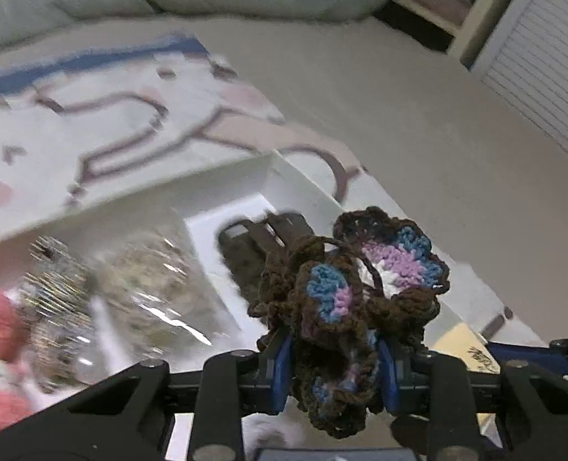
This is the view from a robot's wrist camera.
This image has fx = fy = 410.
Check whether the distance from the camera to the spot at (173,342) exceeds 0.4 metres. Nope.
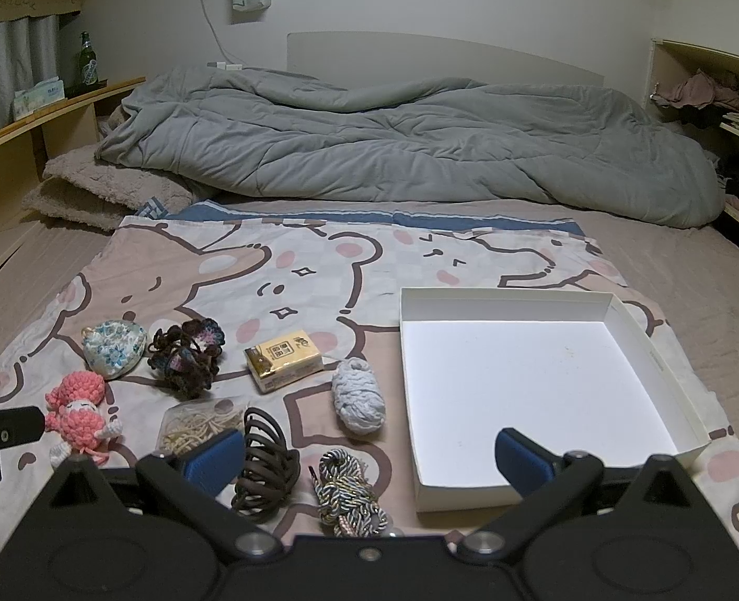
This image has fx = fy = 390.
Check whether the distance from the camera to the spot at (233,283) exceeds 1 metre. Nope.
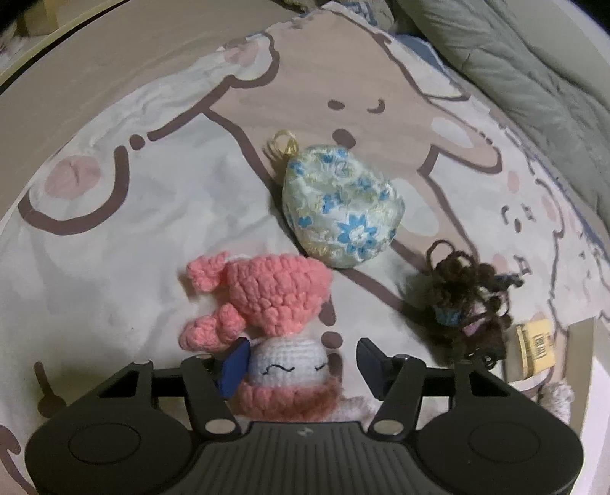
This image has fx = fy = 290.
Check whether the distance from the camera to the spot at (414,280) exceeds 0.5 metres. Nope.
